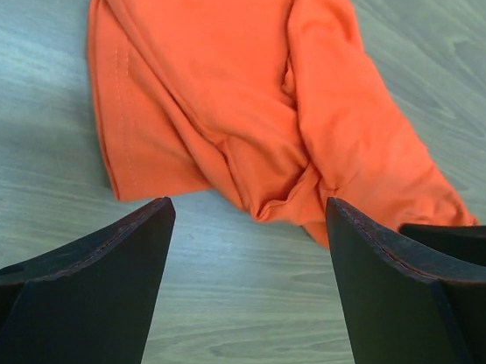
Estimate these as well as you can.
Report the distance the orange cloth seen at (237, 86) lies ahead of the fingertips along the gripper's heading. ~11.4 centimetres
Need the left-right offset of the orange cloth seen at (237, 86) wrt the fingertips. Left 1.1 centimetres
